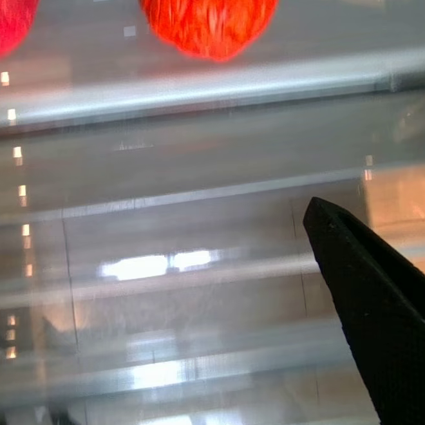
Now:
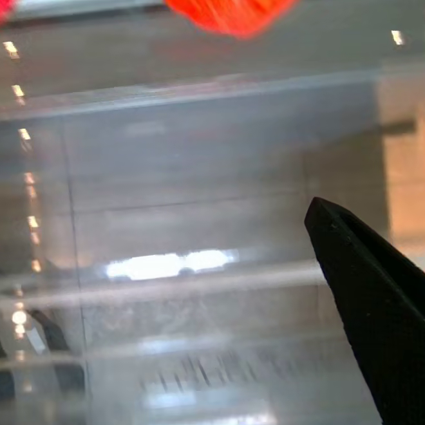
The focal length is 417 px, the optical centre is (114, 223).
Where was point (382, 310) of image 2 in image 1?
on the gripper
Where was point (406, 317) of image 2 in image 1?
on the gripper
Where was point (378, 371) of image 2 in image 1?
on the gripper
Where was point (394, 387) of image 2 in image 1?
on the gripper
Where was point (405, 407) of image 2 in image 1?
on the gripper
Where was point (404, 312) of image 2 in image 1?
on the gripper
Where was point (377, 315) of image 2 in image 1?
on the gripper
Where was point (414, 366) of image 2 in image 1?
on the gripper
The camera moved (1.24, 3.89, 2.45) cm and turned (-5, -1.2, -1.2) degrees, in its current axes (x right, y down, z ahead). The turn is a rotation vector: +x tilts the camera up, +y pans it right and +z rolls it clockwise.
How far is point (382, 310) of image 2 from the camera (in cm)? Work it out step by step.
Same point in image 1: it moves with the camera, so can't triangulate
Estimated depth ≈ 8.9 cm
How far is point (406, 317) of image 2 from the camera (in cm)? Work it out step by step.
Same point in image 1: it moves with the camera, so can't triangulate
Estimated depth ≈ 8.2 cm
